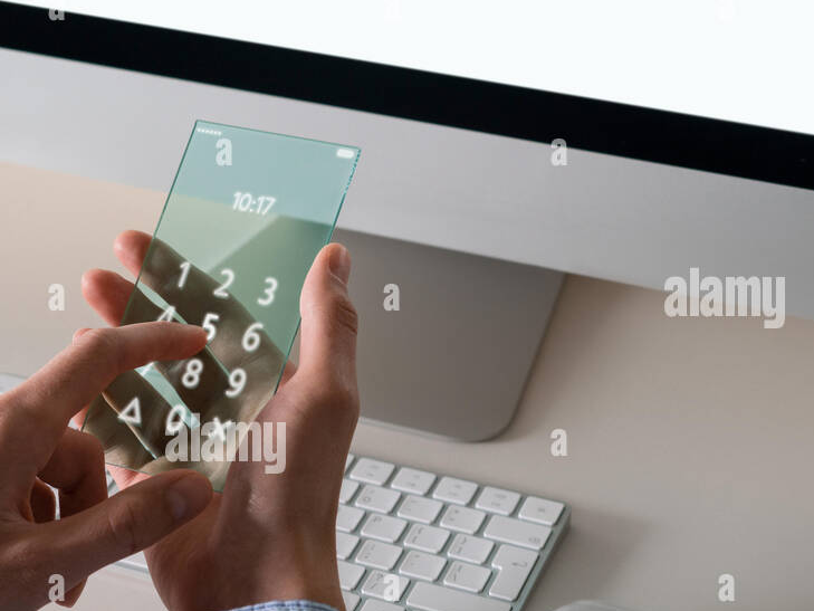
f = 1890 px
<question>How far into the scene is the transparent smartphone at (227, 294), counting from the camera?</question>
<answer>77.8 cm.</answer>
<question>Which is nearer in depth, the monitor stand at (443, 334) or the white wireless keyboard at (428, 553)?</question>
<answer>The white wireless keyboard.</answer>
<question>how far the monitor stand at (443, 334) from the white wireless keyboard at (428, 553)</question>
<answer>16.1 cm.</answer>
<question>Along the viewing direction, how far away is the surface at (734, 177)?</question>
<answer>78.5 cm.</answer>
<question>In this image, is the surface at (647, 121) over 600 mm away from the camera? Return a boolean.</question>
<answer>True</answer>
